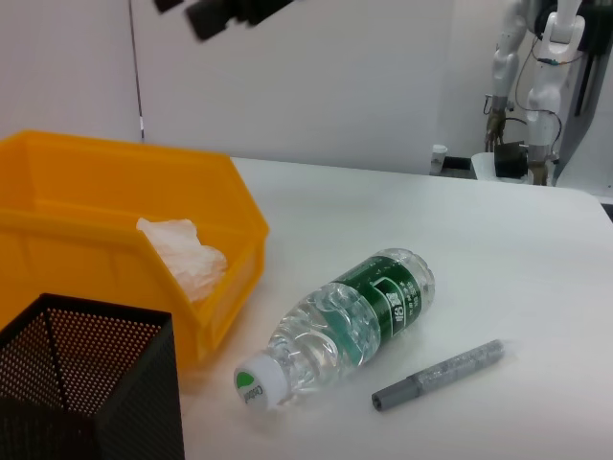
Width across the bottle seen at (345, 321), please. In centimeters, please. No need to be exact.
6

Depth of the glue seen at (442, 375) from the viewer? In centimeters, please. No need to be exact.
40

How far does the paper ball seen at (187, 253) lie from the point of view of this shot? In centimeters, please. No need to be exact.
45

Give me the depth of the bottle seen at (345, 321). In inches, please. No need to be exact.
15

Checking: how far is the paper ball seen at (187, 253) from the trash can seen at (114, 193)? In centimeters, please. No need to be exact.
9

